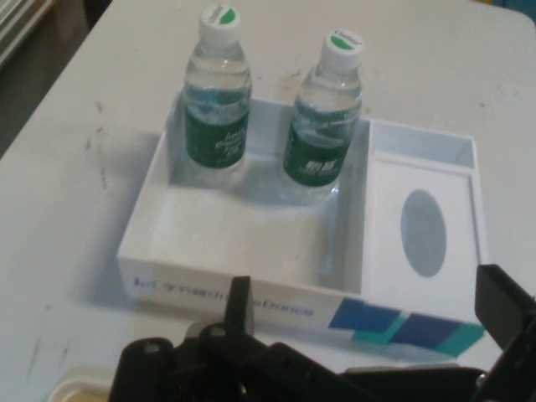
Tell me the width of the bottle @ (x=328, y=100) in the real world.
about 5.5 cm
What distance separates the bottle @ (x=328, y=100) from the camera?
about 41.8 cm
